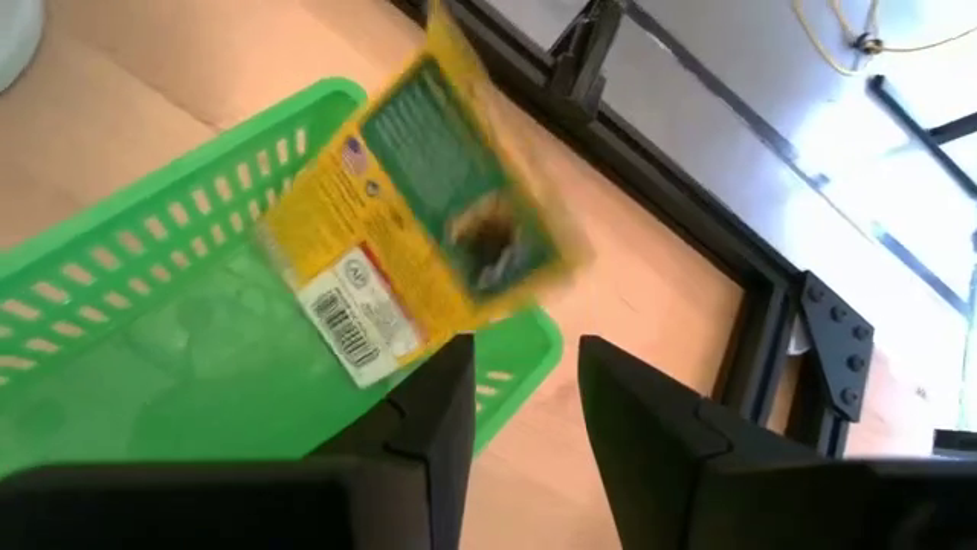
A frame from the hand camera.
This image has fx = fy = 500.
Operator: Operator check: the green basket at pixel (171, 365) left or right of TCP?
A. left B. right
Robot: A. left
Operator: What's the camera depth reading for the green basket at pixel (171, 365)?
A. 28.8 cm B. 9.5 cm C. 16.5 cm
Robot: C. 16.5 cm
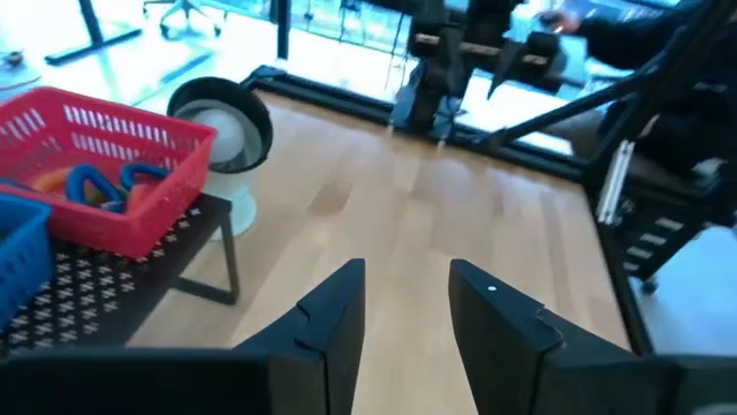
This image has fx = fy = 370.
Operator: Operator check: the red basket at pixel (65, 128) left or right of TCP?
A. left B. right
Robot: A. left
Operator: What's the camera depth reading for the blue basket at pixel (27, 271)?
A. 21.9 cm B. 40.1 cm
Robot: A. 21.9 cm
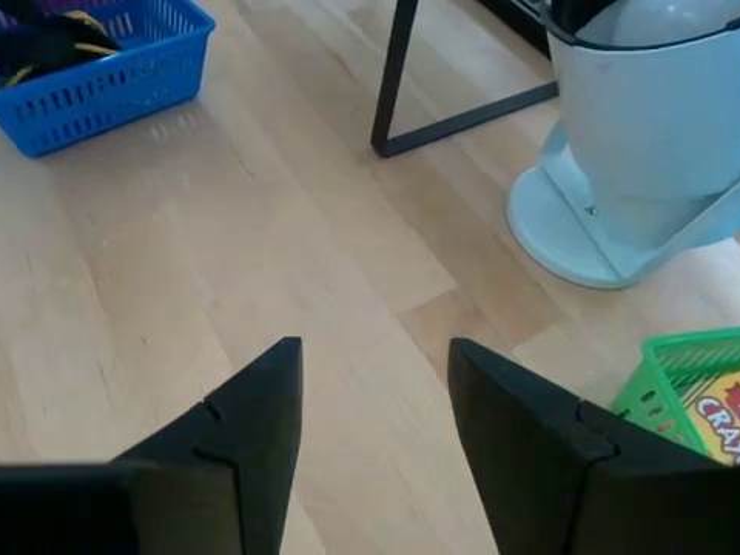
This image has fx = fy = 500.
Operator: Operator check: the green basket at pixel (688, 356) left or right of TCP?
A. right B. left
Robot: A. right
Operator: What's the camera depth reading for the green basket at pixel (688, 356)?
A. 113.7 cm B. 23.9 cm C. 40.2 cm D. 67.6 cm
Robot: B. 23.9 cm
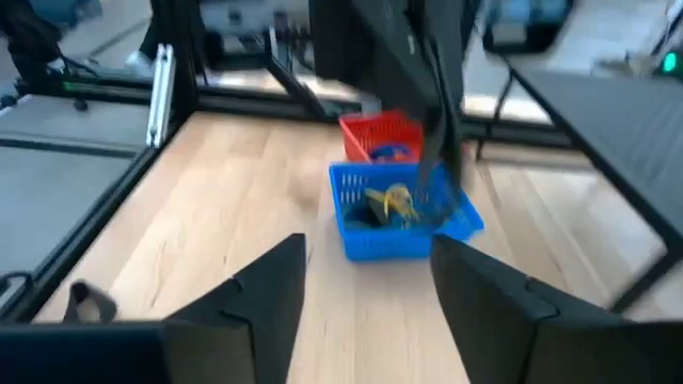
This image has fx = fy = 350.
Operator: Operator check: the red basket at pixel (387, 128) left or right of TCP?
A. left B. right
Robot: B. right
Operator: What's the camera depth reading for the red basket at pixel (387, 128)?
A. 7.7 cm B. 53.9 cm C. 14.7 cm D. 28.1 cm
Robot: B. 53.9 cm
